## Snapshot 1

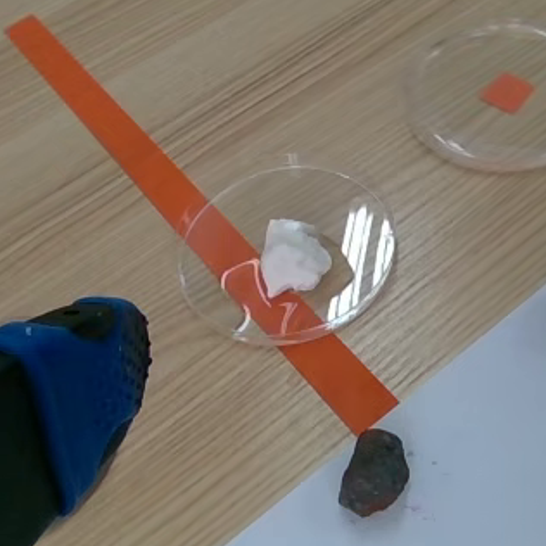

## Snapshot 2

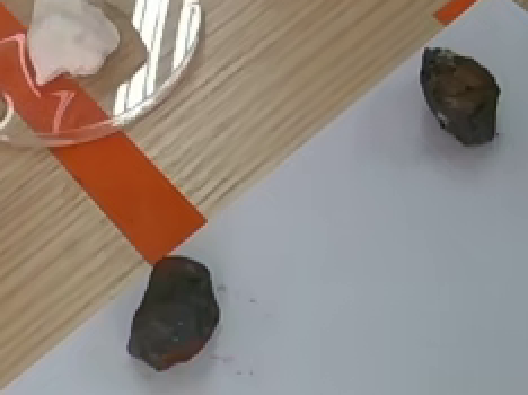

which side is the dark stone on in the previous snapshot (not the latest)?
Right
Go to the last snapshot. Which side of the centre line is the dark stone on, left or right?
Left
